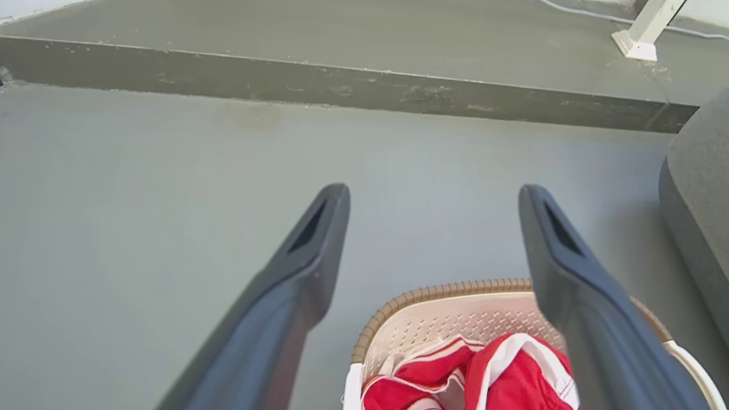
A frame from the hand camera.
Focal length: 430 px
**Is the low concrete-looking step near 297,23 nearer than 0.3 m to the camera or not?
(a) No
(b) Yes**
a

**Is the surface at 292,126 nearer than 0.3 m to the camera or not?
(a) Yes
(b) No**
b

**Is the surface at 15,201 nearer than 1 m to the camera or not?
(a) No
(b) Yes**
b

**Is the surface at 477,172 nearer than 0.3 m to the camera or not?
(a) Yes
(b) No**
b

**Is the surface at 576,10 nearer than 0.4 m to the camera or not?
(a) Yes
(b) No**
b

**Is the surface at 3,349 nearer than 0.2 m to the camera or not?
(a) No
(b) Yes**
a

